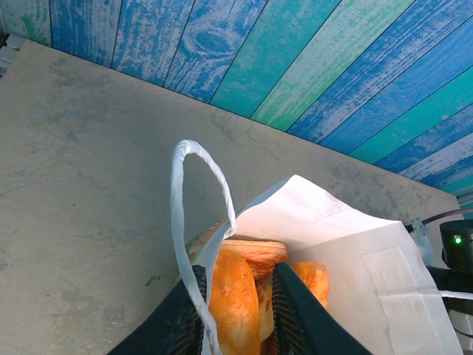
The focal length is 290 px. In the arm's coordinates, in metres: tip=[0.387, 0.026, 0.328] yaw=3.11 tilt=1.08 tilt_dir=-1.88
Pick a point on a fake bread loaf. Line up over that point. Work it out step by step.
Fake bread loaf: at (261, 255)
Where the gripper would land: (120, 330)
Error right in the image: about 0.119 m
Error up in the image: about 0.070 m
Image right, in the arm's axes = (cos(yaw), sin(yaw)) = (cos(3.11), sin(3.11)) = (-1.000, 0.032)
Image up, in the arm's axes = (-sin(yaw), cos(yaw)) = (-0.032, -1.000)
Move = error right * image right + error up * image up = 0.119 * (-1.000, 0.032) + 0.070 * (-0.032, -1.000) = (-0.121, -0.066) m
Target = tip + move = (0.387, 0.026) + (-0.121, -0.066) = (0.266, -0.040) m
Distance to move = sqrt((-0.121)^2 + (-0.066)^2) = 0.138 m
Lined up before the move (within 0.02 m)? 0.138 >= 0.02, so no
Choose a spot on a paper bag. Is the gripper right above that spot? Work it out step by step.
Paper bag: at (385, 299)
Where the gripper would land: (120, 330)
Error right in the image: about 0.194 m
Error up in the image: about 0.017 m
Image right, in the arm's axes = (cos(yaw), sin(yaw)) = (cos(3.11), sin(3.11)) = (-1.000, 0.032)
Image up, in the arm's axes = (-sin(yaw), cos(yaw)) = (-0.032, -1.000)
Move = error right * image right + error up * image up = 0.194 * (-1.000, 0.032) + 0.017 * (-0.032, -1.000) = (-0.195, -0.011) m
Target = tip + move = (0.387, 0.026) + (-0.195, -0.011) = (0.192, 0.015) m
Distance to move = sqrt((-0.195)^2 + (-0.011)^2) = 0.195 m
Lined up (within 0.02 m)? 0.195 >= 0.02, so no
